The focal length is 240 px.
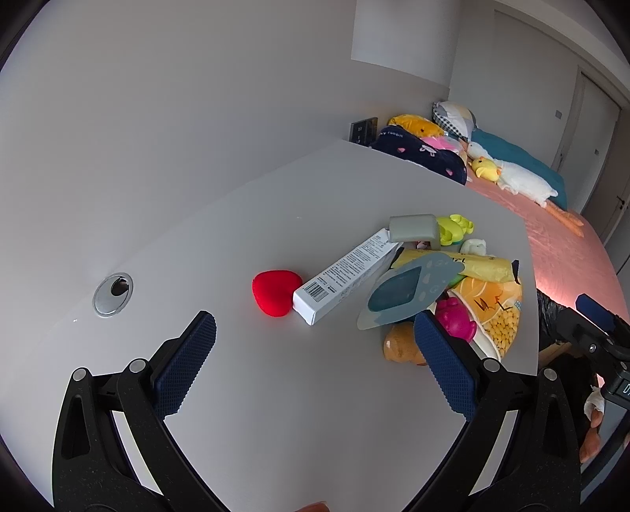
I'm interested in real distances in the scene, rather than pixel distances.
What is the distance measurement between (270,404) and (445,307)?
172 millimetres

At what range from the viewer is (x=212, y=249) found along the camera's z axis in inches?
10.77

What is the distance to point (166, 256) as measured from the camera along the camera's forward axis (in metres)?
0.26

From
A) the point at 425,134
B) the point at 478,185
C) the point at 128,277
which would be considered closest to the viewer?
the point at 128,277

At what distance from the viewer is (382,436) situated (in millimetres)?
144

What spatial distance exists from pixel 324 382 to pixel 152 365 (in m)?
0.14

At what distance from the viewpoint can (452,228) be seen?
0.952ft

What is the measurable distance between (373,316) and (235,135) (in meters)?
0.31

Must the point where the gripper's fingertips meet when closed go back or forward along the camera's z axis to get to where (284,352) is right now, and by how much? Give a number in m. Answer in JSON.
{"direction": "forward", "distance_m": 0.063}

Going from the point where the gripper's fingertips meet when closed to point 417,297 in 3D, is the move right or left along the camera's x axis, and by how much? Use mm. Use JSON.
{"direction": "right", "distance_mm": 78}

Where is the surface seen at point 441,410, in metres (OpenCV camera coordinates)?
(0.107, 0.138, 0.157)

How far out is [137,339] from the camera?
17.8 centimetres

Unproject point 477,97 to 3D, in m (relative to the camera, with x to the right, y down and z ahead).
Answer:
(1.832, -1.763, 1.910)

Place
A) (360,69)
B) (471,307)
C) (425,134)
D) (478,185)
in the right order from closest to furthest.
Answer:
(471,307)
(360,69)
(425,134)
(478,185)

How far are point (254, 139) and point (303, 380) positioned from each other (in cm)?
34.4

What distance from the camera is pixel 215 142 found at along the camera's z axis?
0.959 ft

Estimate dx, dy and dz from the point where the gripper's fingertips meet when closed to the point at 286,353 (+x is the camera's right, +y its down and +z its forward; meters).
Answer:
(-0.026, 0.052, 0.063)

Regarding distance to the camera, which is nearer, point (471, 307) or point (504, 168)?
point (471, 307)

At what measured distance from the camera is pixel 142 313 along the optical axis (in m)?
0.20

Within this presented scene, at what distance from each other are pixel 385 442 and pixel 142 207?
0.35 metres

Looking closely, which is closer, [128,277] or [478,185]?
[128,277]

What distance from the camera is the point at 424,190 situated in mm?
418

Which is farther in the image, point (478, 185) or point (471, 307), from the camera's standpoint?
point (478, 185)

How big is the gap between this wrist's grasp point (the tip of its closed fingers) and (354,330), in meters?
0.10

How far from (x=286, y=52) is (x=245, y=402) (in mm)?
458

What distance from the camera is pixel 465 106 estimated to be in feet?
6.77

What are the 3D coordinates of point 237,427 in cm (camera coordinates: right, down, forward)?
(-6.1, 13.4, 14.2)
